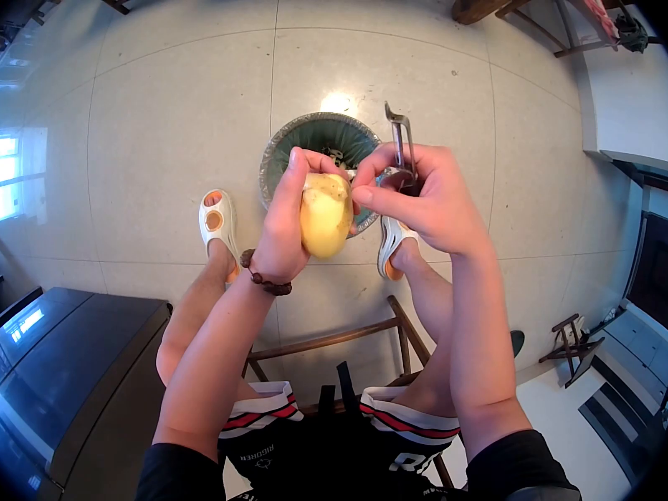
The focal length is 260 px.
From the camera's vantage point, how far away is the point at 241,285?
0.750 ft

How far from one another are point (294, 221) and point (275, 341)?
2.693ft

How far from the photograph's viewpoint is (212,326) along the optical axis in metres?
0.230

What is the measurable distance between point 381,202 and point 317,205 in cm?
5.8

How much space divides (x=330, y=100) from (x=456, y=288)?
660mm

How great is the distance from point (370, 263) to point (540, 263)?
86.9cm

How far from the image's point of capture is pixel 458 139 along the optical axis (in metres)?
0.737

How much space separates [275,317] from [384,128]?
0.733m

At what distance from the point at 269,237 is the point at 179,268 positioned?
775 millimetres

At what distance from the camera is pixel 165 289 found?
80.7 centimetres

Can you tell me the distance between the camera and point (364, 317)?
0.917 m

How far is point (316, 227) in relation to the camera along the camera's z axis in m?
0.228

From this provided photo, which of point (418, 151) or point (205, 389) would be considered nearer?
point (418, 151)

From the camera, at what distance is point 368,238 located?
0.818 m

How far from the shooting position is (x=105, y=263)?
0.754 metres

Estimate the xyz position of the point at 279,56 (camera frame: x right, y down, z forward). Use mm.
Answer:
(-161, -596, 609)

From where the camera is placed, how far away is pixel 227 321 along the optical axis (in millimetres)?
232

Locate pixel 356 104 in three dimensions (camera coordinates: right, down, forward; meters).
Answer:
(0.071, -0.437, 0.679)

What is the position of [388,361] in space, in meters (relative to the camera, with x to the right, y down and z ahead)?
(0.240, 0.481, 1.023)
